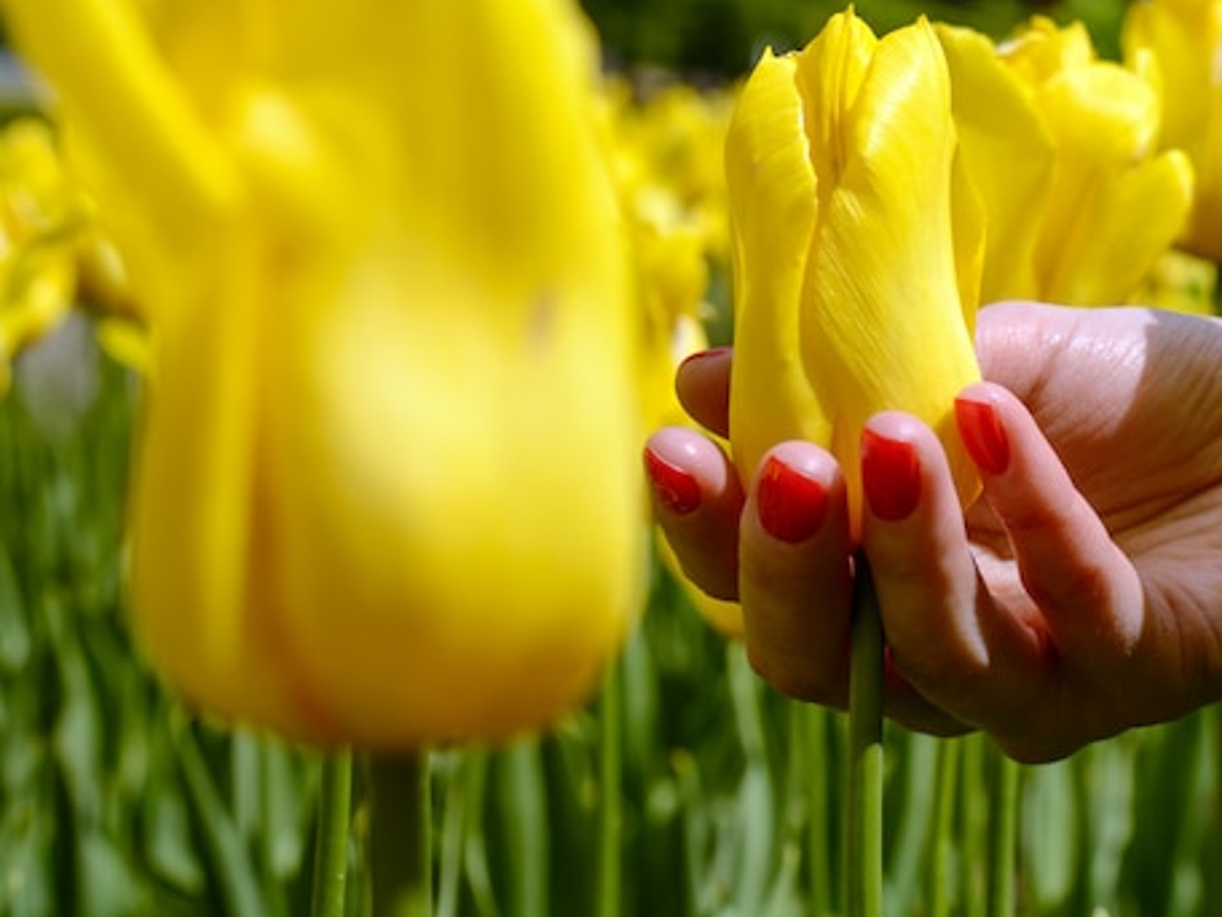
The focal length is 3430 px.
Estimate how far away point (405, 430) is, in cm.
41.7
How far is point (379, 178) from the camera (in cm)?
41.7
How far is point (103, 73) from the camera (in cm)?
42.1
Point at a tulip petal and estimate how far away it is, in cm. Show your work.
Pixel: (891, 256)
Edges: (858, 497), (901, 30)
Size in the image = √((901 - 858)² + (497 - 30)²) = 469 px
Real size ≈ 7.4 cm
Distance = focal length × real size / size in the image = 3430 × 7.4 / 469 = 54.1 cm
